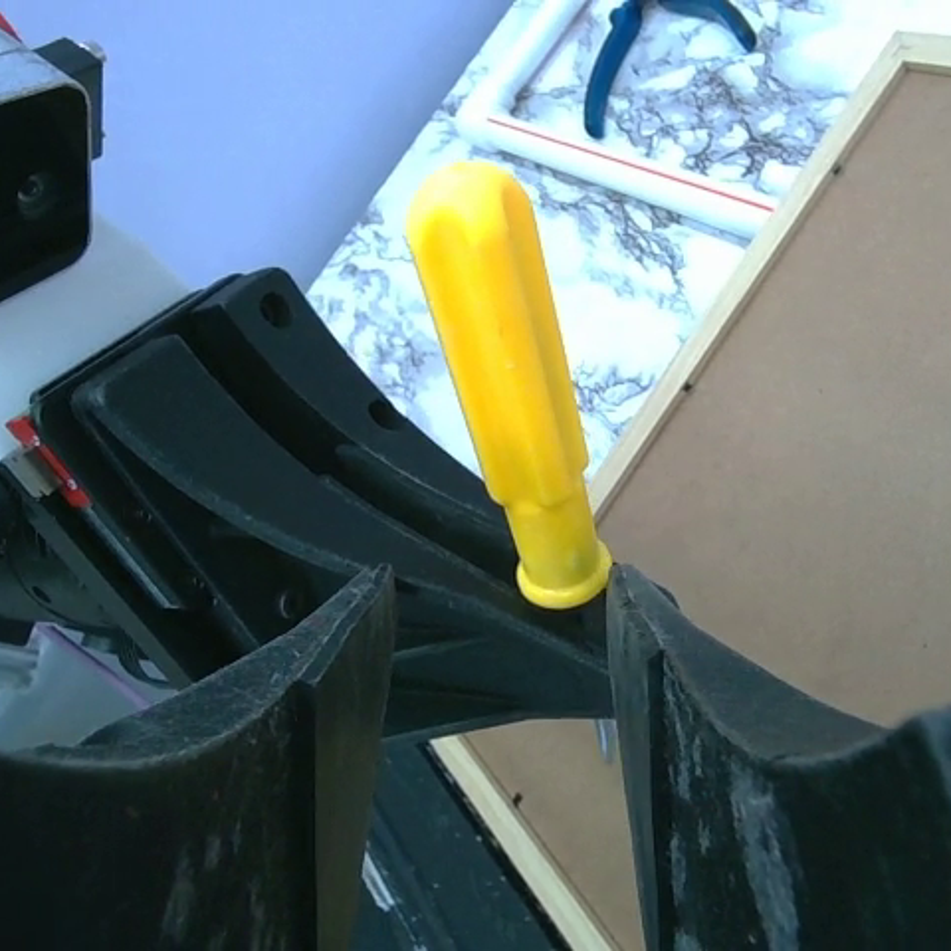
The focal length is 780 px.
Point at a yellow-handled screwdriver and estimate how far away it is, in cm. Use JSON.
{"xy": [470, 226], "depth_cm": 10.6}
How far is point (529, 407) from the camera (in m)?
0.122
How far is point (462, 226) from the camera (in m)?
0.106
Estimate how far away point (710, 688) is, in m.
0.087
